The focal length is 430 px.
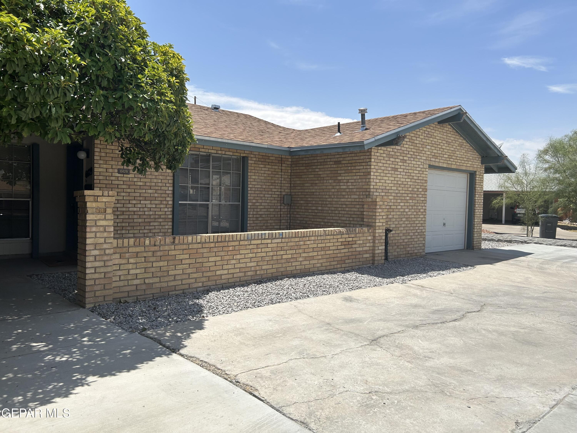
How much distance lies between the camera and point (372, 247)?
1022 centimetres

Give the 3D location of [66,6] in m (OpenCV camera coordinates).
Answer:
(-2.86, -2.70, 5.48)

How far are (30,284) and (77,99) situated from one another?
3.99 meters

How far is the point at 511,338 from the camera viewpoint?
17.9 feet

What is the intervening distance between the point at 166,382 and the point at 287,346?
4.91ft

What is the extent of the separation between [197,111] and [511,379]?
35.1 ft

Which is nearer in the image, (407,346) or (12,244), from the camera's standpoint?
(407,346)

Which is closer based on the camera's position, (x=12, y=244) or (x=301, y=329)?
(x=301, y=329)

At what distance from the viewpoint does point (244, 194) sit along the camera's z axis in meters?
11.3

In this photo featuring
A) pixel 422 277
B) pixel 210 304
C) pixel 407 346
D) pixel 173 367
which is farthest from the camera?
pixel 422 277

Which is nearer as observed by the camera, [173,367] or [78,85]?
[173,367]

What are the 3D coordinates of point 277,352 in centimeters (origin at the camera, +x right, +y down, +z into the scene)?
(-12, 149, 466)

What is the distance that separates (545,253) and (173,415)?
14.2 m

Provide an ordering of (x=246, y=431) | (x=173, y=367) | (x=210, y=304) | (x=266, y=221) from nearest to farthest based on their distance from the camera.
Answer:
(x=246, y=431), (x=173, y=367), (x=210, y=304), (x=266, y=221)

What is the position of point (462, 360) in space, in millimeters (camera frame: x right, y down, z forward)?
(1891, 1565, 4637)

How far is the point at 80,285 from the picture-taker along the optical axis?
6059 mm

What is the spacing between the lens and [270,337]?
516 centimetres

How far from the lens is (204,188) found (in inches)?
416

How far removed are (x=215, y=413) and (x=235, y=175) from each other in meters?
8.36

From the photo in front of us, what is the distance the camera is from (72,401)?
135 inches

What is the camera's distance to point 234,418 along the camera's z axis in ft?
10.8

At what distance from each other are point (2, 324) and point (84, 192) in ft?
6.24

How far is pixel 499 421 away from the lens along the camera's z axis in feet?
11.1
